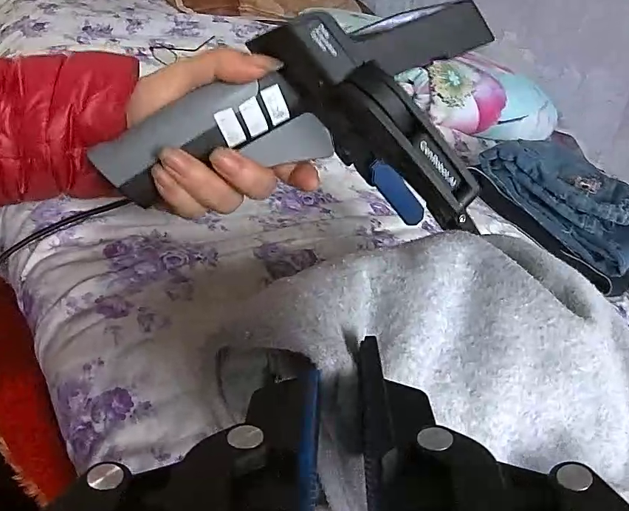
Q1. Camera distance of the spot at (458, 80)?
A: 673 millimeters B: 101 millimeters C: 190 millimeters D: 358 millimeters
A1. A

Q2. how far is the spot at (212, 157) from the spot at (175, 189) in real life
A: 233 millimeters B: 53 millimeters C: 111 millimeters D: 25 millimeters
A2. D

Q3. The spot at (458, 80) to the spot at (86, 325), how far?
A: 1435 millimeters B: 663 millimeters C: 306 millimeters
A3. B

Q4. How far would I have to move to get from the spot at (309, 452) to the spot at (224, 29) in a straight line?
A: 1181 millimeters B: 553 millimeters C: 808 millimeters D: 1725 millimeters
A4. C

